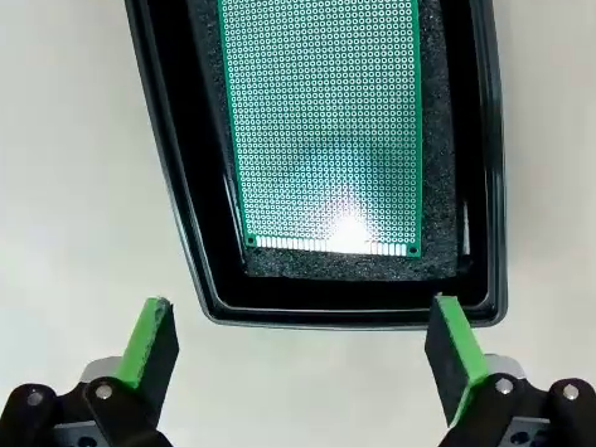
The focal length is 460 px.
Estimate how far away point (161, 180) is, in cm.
22.7
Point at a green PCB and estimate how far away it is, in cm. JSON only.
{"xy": [320, 39], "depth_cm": 17.0}
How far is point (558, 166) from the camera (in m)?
0.169
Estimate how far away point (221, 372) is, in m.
0.265
